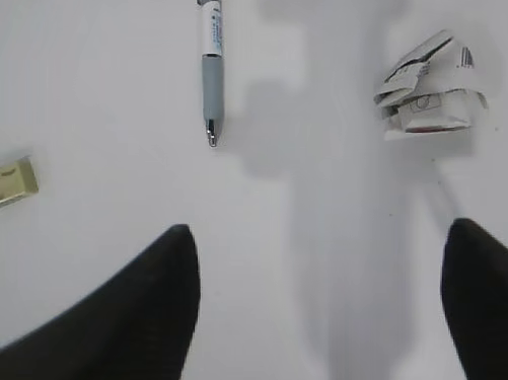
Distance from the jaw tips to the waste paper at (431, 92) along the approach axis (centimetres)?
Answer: 16.1cm
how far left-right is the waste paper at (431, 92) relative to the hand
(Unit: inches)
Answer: right by 2.5in
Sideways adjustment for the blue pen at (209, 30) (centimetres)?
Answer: left by 6.2cm
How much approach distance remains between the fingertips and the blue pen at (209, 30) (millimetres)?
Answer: 197mm
